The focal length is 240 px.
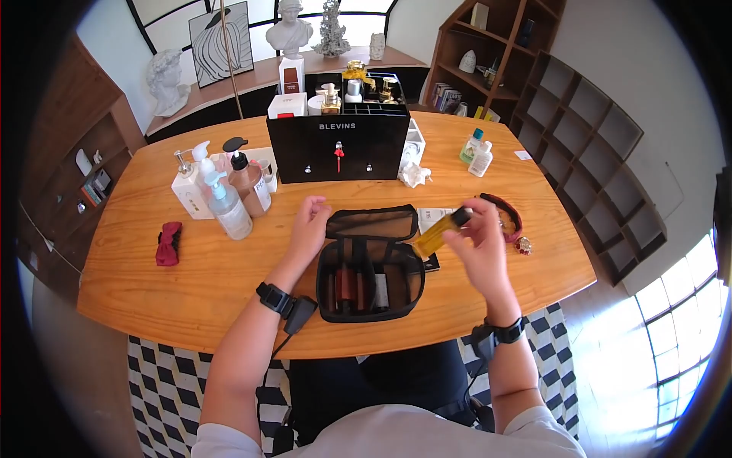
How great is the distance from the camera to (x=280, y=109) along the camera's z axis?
0.40 meters

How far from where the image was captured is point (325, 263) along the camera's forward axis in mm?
424

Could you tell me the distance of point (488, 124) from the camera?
2.918 feet

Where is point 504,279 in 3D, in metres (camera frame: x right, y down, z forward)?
(0.182, 0.074, 0.288)

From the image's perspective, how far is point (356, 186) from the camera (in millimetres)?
585

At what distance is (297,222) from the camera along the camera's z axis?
1.272 ft

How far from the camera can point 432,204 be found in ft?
1.88

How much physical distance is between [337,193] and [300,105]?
0.23 metres

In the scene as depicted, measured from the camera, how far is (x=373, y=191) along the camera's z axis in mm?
578

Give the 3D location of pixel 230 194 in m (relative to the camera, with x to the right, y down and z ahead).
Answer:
(-0.281, -0.063, 0.393)

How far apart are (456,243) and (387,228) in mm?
162

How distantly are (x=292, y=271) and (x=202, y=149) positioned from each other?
11.88 inches

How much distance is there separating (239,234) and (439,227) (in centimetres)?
41.1

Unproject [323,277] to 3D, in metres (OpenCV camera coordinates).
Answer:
(-0.095, 0.092, 0.421)

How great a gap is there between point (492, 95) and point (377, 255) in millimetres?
1997

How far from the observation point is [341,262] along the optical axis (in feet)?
1.38

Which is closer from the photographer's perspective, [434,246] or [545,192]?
[434,246]

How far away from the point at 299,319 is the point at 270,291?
6.7 centimetres

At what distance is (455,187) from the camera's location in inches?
24.63
